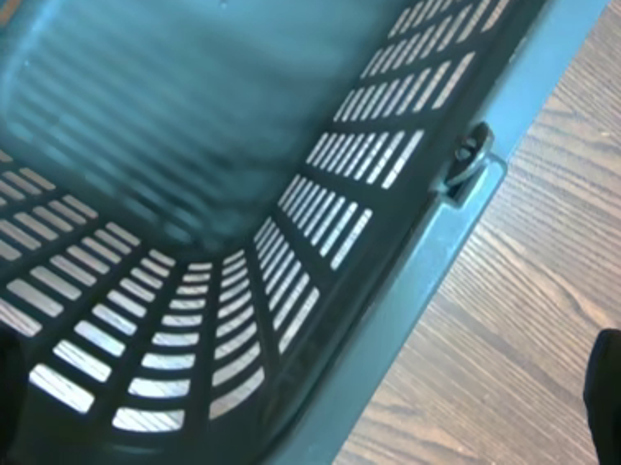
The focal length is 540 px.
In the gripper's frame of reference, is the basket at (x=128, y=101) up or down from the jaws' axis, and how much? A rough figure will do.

Shift 6 centimetres down.

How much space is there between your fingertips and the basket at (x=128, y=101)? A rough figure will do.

That's about 35 centimetres.

